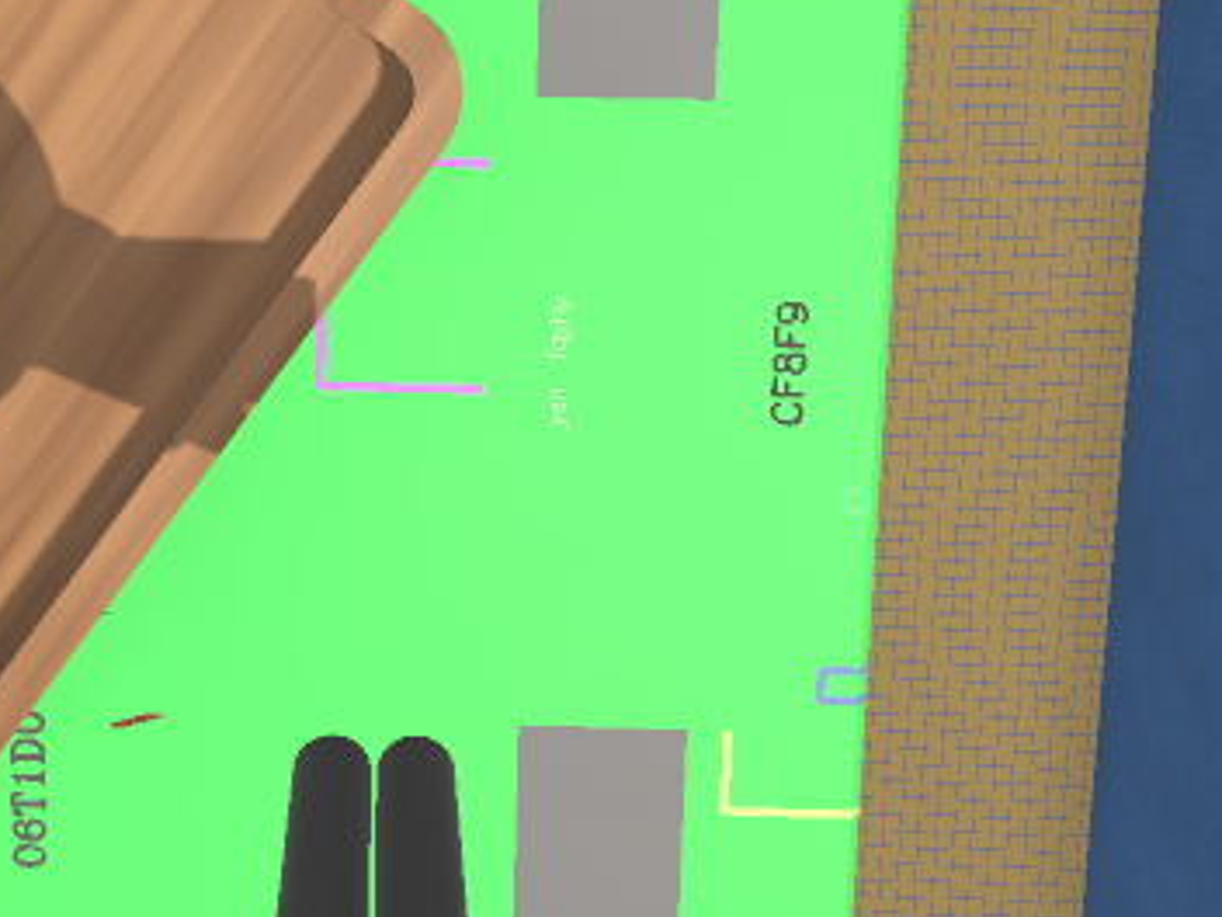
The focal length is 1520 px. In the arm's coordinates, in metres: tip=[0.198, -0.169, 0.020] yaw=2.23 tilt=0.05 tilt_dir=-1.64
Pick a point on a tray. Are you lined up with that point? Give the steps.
Tray: pixel (71, 314)
Going straight down, the gripper lands at: (401, 482)
Offset right in the picture: about -0.060 m
Offset up in the picture: about 0.030 m
Picture right, in the arm's axes = (cos(yaw), sin(yaw)) = (cos(2.23), sin(2.23)) = (-0.612, 0.790)
Picture up, in the arm's axes = (-sin(yaw), cos(yaw)) = (-0.790, -0.612)
Move = offset right * picture right + offset up * picture up = -0.060 * (-0.612, 0.790) + 0.030 * (-0.790, -0.612) = (0.013, -0.066) m
Goal = tip + move = (0.198, -0.169) + (0.013, -0.066) = (0.211, -0.235) m
Length of the move = sqrt(0.013^2 + (-0.066)^2) = 0.067 m
Lined up (within 0.02 m)? 0.067 >= 0.02, so no
